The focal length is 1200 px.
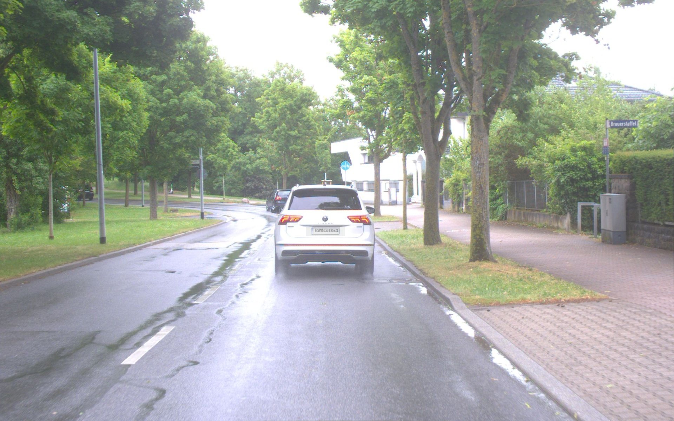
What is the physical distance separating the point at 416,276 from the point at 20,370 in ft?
36.5

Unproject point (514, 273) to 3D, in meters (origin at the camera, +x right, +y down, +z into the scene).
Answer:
(2.85, 1.07, 19.09)

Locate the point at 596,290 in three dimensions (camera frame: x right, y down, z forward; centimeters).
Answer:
(348, 111, 1599)

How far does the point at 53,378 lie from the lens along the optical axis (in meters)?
9.71

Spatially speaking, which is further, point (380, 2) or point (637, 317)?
point (380, 2)

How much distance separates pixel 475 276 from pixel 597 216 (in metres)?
16.9

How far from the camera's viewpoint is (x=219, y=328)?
43.3 feet

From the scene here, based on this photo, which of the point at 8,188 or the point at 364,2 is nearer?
the point at 364,2

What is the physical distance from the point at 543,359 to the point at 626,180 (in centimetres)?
1950

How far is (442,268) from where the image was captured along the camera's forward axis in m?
20.6

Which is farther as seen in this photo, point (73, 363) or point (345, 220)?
point (345, 220)

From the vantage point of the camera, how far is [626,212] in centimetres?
2790

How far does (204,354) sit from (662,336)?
431cm

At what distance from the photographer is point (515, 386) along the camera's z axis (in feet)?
31.3

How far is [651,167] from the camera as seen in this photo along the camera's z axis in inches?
1072

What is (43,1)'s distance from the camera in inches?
935

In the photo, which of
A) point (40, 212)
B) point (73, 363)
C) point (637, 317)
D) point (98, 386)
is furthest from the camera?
point (40, 212)

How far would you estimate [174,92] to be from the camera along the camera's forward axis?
56954mm

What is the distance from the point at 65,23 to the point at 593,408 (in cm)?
1806

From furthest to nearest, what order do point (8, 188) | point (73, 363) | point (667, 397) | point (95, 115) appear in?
point (8, 188) > point (95, 115) > point (73, 363) > point (667, 397)

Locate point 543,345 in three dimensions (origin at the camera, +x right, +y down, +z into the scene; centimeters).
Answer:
(198, 131, 1145)

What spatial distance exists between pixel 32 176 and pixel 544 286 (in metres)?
36.8

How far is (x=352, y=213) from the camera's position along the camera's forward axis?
816 inches
